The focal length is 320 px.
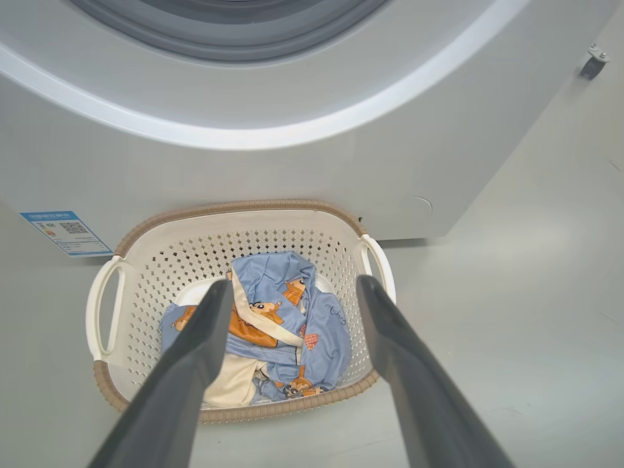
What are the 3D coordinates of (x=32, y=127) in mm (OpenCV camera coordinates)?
(-249, -96, 264)

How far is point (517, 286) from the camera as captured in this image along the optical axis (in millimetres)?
515

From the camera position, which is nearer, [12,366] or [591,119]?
[12,366]

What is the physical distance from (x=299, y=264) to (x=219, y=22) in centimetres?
29.3

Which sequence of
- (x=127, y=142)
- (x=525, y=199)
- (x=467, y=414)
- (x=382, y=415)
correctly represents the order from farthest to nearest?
(x=525, y=199)
(x=382, y=415)
(x=127, y=142)
(x=467, y=414)

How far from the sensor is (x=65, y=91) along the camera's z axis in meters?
0.253

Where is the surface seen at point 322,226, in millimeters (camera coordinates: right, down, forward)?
(12, -8, 400)

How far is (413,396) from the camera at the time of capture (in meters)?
0.068

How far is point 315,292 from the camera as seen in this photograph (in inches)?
17.07

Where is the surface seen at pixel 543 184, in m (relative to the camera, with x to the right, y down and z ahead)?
(0.448, -0.095, 0.651)

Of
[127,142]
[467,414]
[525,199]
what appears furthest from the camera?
[525,199]

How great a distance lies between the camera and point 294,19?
0.248m

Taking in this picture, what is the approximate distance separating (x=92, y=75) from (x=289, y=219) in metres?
0.239

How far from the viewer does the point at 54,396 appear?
0.372 m

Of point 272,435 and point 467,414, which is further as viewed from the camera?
point 272,435

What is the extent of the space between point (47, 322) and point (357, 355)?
43.7cm

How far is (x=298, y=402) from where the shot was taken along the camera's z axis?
26.8 centimetres

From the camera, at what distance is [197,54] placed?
0.253 metres

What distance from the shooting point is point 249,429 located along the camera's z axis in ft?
1.204

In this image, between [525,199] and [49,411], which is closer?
[49,411]

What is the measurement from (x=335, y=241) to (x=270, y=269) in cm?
10.1

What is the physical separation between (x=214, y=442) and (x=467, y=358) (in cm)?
34.6

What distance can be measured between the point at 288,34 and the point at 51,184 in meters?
0.288
